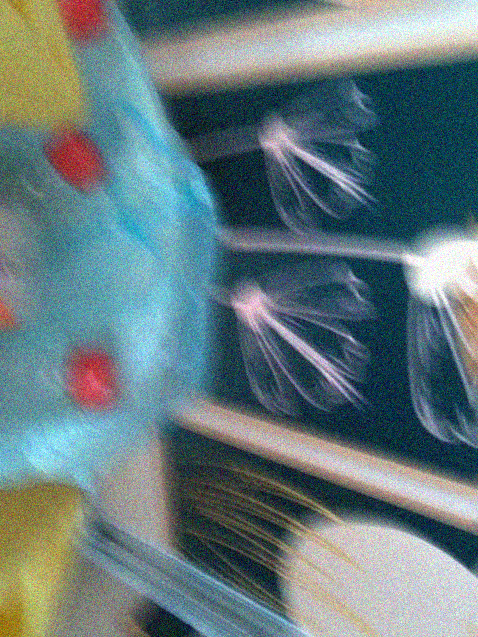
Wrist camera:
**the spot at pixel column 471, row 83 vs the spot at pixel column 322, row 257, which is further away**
Of the two, the spot at pixel column 471, row 83 and the spot at pixel column 322, row 257, the farther is the spot at pixel column 322, row 257.

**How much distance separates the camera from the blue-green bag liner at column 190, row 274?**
The estimated depth of the blue-green bag liner at column 190, row 274 from the camera is 27 cm.

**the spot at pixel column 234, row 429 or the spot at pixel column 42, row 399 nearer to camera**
Of the spot at pixel column 42, row 399 and the spot at pixel column 234, row 429, the one nearer the lens is the spot at pixel column 42, row 399.

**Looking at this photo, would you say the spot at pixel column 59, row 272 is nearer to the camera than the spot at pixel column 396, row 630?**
Yes

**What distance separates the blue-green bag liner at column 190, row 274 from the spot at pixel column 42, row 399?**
A straight line from the blue-green bag liner at column 190, row 274 to the spot at pixel column 42, row 399 would be 10 cm long.

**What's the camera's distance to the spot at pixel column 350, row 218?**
The estimated depth of the spot at pixel column 350, row 218 from the camera is 37 cm.

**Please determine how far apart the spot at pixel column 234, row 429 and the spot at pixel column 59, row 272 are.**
Measured in 3D, the distance from the spot at pixel column 234, row 429 to the spot at pixel column 59, row 272 is 29 cm.

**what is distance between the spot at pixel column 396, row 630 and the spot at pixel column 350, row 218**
The estimated distance from the spot at pixel column 350, row 218 to the spot at pixel column 396, row 630 is 39 cm.

